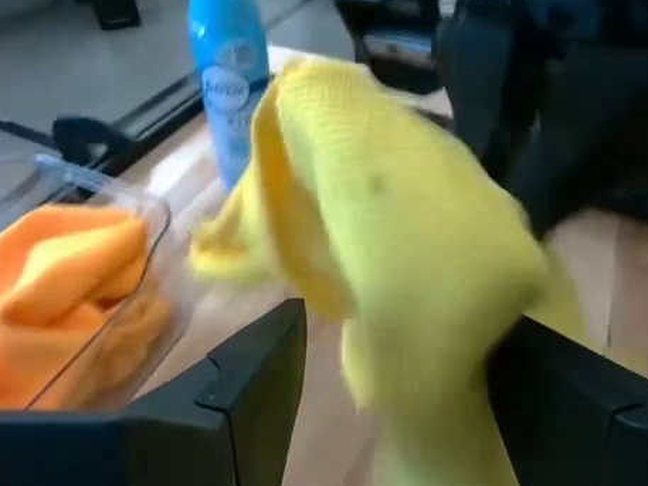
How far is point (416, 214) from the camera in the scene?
82mm

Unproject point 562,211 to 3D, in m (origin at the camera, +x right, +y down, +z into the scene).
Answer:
(0.072, -0.010, 0.134)

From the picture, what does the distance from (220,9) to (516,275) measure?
33.3 cm

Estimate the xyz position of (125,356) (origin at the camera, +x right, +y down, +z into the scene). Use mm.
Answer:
(-131, 75, 313)

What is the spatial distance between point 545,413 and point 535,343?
0.012 m

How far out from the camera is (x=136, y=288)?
32.3cm

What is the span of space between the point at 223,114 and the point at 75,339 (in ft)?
0.710

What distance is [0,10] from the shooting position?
117.28 inches

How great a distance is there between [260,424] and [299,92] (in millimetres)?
64

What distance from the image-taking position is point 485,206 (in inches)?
3.24

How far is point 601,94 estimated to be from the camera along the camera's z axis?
118 mm

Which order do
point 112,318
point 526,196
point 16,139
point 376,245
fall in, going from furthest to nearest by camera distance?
point 16,139, point 112,318, point 526,196, point 376,245

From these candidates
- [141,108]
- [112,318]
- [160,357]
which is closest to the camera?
[112,318]

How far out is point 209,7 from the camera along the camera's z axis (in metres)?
0.340

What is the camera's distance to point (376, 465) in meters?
0.295

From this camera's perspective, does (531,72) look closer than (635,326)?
Yes

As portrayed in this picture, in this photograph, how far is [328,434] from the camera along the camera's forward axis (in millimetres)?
310

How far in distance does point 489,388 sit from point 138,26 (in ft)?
11.715

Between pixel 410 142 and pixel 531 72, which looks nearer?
pixel 410 142

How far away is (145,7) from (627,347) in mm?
3804

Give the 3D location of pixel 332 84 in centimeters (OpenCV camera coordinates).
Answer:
(0.2, -3.3, 9.4)

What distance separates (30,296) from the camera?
26.4 cm
